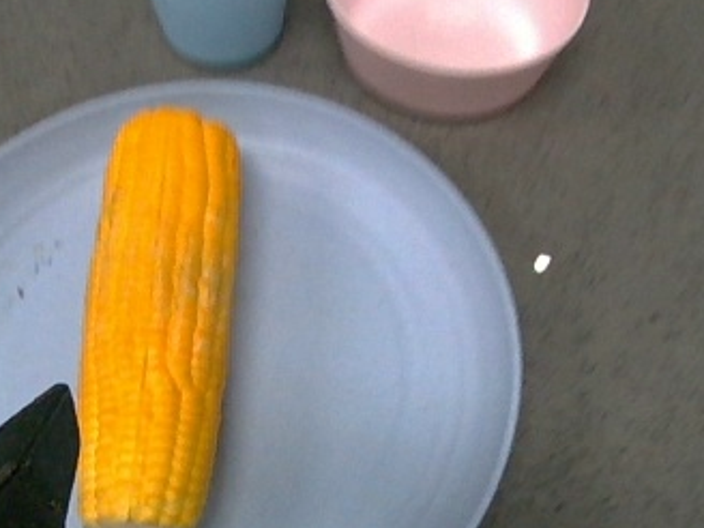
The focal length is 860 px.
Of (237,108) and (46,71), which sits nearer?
(237,108)

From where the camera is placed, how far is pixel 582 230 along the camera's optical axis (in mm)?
358

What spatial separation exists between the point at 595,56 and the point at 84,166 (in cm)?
24.5

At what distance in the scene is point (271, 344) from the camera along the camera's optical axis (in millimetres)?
317

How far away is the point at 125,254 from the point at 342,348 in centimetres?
8.6

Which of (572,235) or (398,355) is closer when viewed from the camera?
(398,355)

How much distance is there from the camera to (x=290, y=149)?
352 millimetres

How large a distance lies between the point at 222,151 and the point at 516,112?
146 mm

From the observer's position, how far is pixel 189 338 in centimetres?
27.6

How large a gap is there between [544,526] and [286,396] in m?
0.10

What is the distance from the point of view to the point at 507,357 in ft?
0.99

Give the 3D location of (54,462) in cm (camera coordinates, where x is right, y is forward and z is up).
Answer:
(-3.3, 9.4, -2.2)

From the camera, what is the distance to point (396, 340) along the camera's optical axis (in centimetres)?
32.0

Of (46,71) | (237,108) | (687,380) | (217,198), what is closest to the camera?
(217,198)

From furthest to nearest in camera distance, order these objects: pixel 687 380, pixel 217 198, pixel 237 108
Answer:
1. pixel 237 108
2. pixel 687 380
3. pixel 217 198

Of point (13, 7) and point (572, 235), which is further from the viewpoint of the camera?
point (13, 7)

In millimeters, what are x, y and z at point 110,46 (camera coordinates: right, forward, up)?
(-115, 400, 104)

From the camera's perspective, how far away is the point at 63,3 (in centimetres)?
41.4

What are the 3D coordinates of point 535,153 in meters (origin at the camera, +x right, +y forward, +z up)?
(0.081, 0.378, 0.049)

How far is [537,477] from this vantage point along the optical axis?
0.30 metres

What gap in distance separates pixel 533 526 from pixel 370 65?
0.644 feet

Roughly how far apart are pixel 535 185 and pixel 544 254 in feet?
0.11

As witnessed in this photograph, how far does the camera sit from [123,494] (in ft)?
0.82
